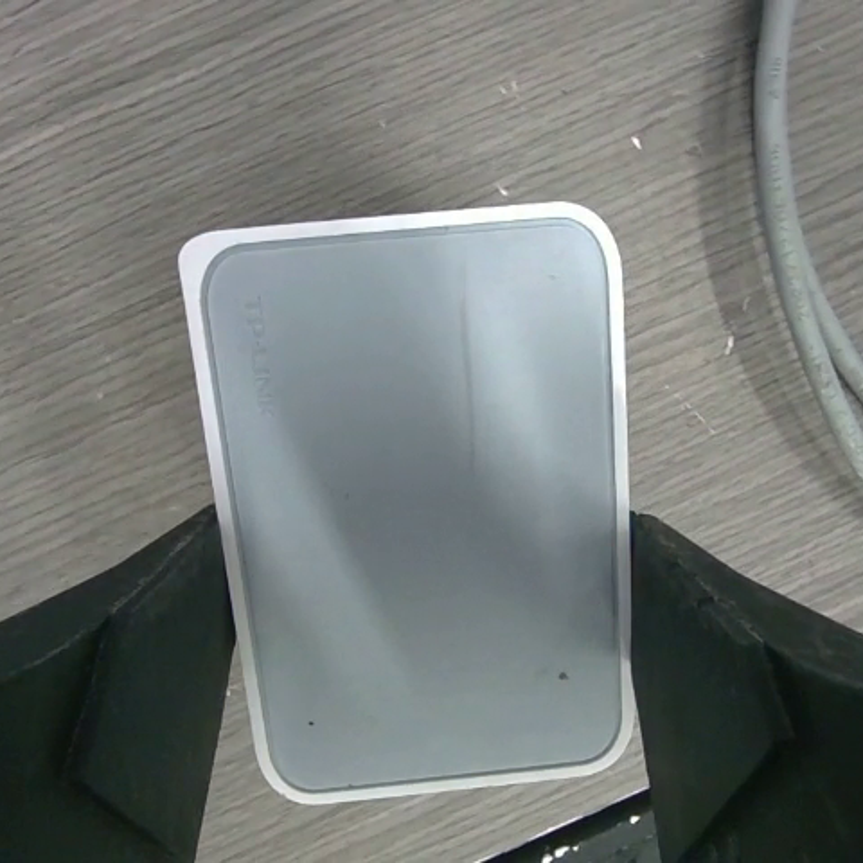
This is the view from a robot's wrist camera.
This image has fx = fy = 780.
The physical width of the white switch located at (418,414) comes out to 6.9 cm.
The range from the camera to the white switch located at (418,414) is 12.6 cm.
Measured end to end, the white switch located at (418,414) is approximately 10.1 cm.
